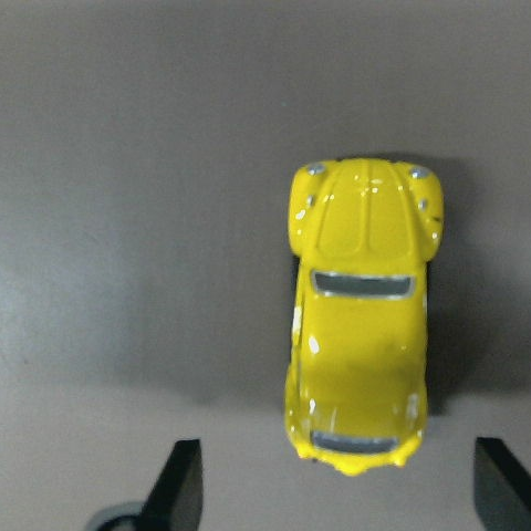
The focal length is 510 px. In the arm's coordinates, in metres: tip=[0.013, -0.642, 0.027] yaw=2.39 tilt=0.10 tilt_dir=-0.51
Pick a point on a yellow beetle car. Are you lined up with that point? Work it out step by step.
Yellow beetle car: at (366, 216)
Where the gripper would land: (341, 451)
Gap right in the image ≈ 0.007 m
Gap up in the image ≈ 0.073 m
Image right, in the arm's axes = (cos(yaw), sin(yaw)) = (cos(2.39), sin(2.39)) = (-0.731, 0.683)
Image up, in the arm's axes = (-sin(yaw), cos(yaw)) = (-0.683, -0.731)
Move = gap right × image right + gap up × image up = 0.007 × (-0.731, 0.683) + 0.073 × (-0.683, -0.731) = (-0.055, -0.049) m
Goal = tip + move = (0.013, -0.642) + (-0.055, -0.049) = (-0.042, -0.691) m
Length of the move = √((-0.055)² + (-0.049)²) = 0.074 m
Lined up (within 0.02 m)? 0.074 ≥ 0.02, so no
